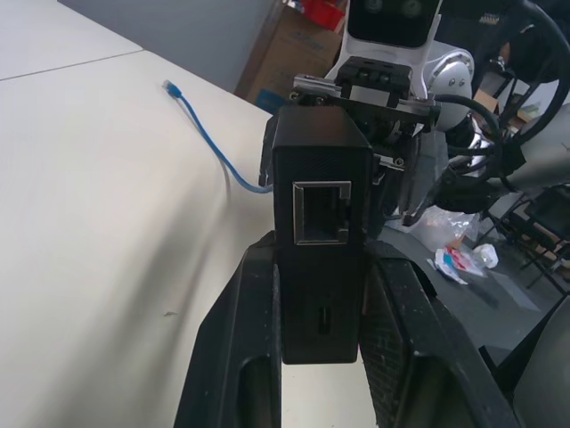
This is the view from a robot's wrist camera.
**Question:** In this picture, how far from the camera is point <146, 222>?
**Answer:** Roughly 26.4cm

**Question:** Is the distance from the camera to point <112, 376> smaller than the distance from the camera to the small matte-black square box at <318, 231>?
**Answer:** Nope

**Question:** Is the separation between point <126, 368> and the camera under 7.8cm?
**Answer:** Nope

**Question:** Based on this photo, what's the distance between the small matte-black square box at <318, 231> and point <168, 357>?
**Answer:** Roughly 14.7cm

